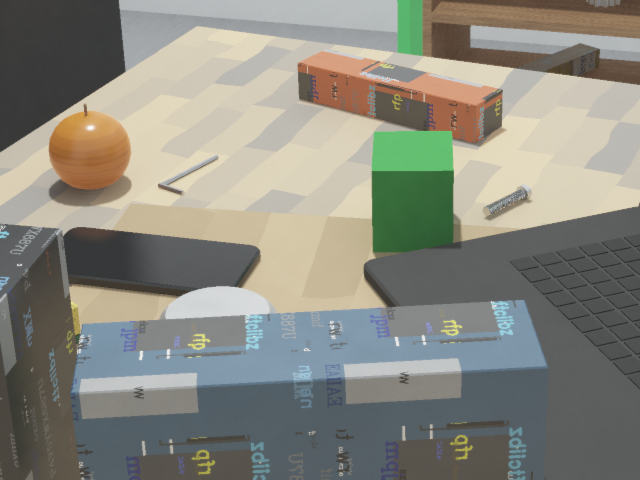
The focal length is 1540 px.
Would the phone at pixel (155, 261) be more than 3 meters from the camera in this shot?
No.
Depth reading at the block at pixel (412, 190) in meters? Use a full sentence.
The range from the camera to the block at pixel (412, 190) is 1.147 meters.
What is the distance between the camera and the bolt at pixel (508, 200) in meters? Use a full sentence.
The camera's distance to the bolt at pixel (508, 200) comes out to 1.229 meters.
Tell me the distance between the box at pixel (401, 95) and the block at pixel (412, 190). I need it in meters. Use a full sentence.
The actual distance between the box at pixel (401, 95) and the block at pixel (412, 190) is close to 0.251 meters.
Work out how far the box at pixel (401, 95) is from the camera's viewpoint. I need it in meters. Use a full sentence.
From the viewpoint of this photo, the box at pixel (401, 95) is 1.380 meters away.
